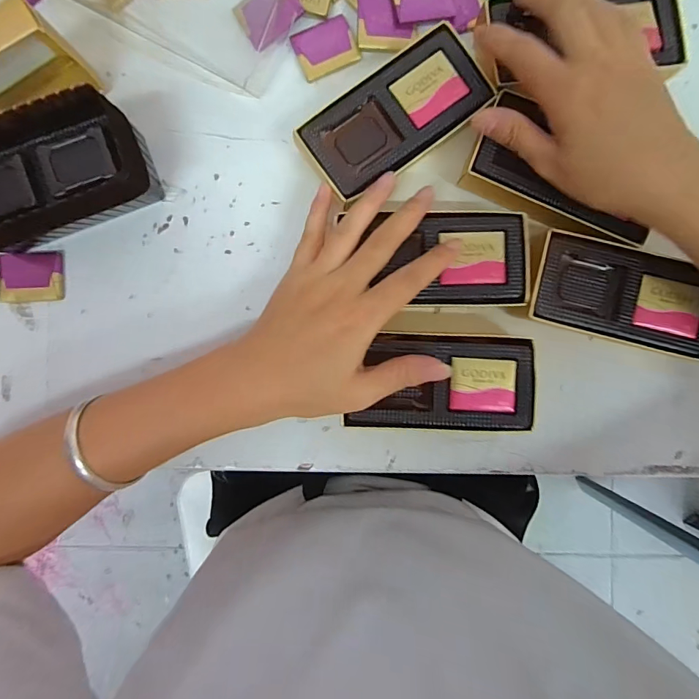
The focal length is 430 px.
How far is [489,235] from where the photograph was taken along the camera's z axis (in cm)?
25.0

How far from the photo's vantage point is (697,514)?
41.93 inches

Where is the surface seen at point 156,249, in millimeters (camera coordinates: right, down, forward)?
(-130, -69, 280)

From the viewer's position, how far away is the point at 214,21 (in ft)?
0.865

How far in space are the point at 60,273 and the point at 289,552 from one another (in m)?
0.239

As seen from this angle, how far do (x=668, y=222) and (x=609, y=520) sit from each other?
105.9 cm

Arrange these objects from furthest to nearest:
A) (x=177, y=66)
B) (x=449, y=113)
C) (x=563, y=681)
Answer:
(x=177, y=66) → (x=449, y=113) → (x=563, y=681)

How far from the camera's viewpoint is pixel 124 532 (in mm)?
1093

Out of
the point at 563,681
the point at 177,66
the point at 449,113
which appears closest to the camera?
the point at 563,681

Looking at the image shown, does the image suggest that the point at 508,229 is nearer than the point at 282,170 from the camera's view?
Yes

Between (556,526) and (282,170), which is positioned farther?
(556,526)

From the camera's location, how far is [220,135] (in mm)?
274

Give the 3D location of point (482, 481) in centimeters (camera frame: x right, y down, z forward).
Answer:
(12.6, 12.1, 42.1)

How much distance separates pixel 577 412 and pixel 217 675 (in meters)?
0.256

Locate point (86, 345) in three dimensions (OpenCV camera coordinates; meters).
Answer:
(-0.179, -0.005, 0.290)

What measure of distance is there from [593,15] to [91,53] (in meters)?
0.310

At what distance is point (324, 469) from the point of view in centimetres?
29.9

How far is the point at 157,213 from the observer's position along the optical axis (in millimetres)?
277

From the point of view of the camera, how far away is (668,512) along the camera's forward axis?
1.067m

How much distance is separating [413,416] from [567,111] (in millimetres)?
185

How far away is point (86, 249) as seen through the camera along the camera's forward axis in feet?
0.920

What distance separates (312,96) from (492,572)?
0.327m

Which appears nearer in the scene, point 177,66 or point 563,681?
point 563,681
